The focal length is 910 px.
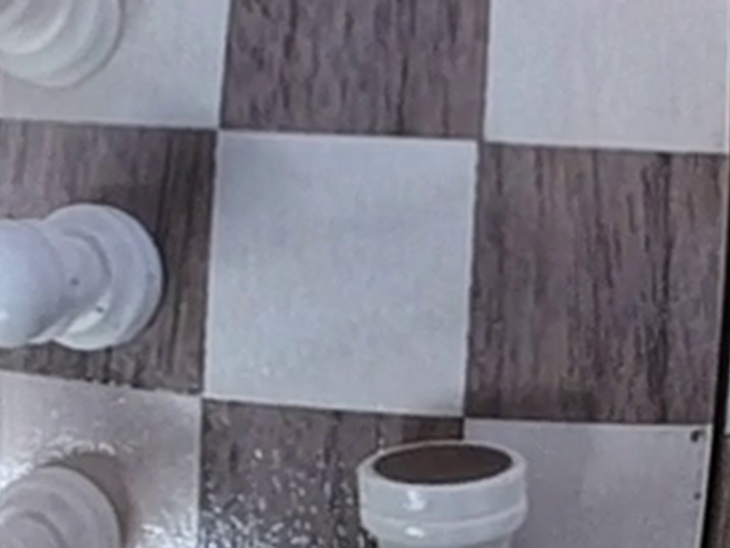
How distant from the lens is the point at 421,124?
3.90 inches

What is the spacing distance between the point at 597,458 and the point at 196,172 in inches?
2.19

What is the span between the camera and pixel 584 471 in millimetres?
99

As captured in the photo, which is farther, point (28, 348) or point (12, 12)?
point (28, 348)

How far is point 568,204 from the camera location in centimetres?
9.8

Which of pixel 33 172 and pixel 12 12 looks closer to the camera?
pixel 12 12

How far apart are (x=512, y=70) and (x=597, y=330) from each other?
30mm

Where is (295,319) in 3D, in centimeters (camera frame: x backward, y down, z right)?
(-10.2, 0.5, -0.8)

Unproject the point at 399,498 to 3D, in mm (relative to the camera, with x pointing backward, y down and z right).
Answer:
(-82, 21, 3)

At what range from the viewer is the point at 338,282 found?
0.101 meters

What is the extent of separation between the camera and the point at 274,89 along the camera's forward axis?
0.101 metres

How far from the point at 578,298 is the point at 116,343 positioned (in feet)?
0.172

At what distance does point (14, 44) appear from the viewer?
0.301 feet

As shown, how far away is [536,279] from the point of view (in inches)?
3.87

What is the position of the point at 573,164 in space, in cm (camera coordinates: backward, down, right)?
(-9.7, -1.2, 2.3)

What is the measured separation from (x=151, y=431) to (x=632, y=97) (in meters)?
0.067

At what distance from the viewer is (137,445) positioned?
4.12 inches

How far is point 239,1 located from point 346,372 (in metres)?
0.044

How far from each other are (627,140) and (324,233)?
0.035m

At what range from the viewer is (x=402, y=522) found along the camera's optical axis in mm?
82
